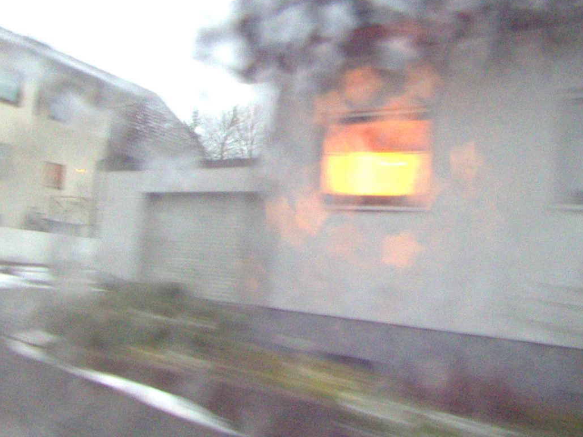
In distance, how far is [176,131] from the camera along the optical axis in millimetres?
33045

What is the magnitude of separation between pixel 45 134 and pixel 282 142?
69.4 ft

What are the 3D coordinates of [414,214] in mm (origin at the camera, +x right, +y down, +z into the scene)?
(1265, -38, 5706)

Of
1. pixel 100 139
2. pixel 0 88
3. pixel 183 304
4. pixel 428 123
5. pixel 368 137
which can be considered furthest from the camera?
pixel 100 139

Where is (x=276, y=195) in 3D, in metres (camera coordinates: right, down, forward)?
(-0.17, -0.26, 6.69)

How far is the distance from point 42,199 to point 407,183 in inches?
881

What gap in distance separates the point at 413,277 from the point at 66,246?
13.7 metres

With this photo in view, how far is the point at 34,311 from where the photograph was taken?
7859 mm

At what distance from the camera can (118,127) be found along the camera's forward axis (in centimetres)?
2883

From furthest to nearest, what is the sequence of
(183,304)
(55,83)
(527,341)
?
(55,83)
(183,304)
(527,341)

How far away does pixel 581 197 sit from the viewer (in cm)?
479

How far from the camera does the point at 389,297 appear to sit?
5714 mm

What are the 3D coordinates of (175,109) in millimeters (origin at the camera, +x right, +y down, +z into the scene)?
(-6904, -6233, 34544)

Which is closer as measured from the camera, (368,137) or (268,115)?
(268,115)

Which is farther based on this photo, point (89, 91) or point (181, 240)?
point (89, 91)

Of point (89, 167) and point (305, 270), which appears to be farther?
point (89, 167)

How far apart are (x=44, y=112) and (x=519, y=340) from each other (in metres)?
24.2

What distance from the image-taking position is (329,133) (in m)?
6.42

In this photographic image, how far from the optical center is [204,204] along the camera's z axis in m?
11.9

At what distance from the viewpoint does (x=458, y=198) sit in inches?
214

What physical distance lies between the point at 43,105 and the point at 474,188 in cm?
2357

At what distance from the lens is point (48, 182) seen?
25.2 metres

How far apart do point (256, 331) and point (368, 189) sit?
6.68 feet
